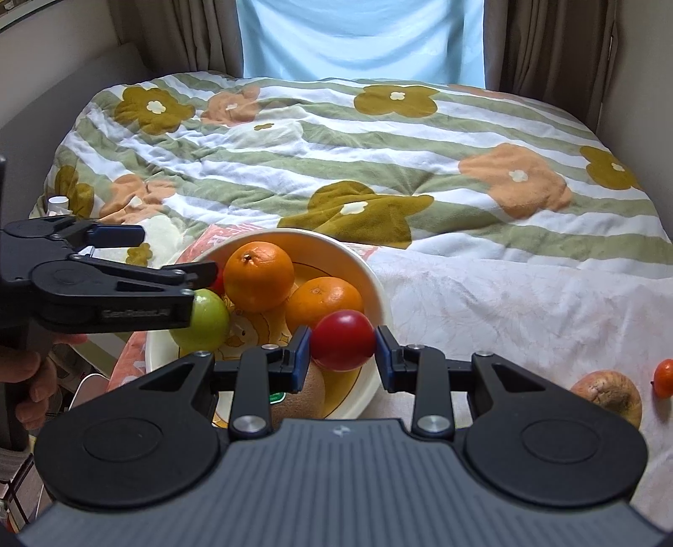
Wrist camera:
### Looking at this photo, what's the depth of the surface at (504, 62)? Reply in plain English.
It's about 39.0 inches away.

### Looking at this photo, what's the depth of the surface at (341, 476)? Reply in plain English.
It's about 1.7 inches away.

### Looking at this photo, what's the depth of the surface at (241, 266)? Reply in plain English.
It's about 9.5 inches away.

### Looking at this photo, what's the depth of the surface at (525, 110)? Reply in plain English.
It's about 33.0 inches away.

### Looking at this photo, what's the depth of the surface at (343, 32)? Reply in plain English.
It's about 44.2 inches away.

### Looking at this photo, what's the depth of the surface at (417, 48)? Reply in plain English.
It's about 44.3 inches away.

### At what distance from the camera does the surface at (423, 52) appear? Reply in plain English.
Maybe 44.8 inches.

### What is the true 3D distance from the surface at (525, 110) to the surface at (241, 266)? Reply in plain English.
I'd say 41.7 inches.

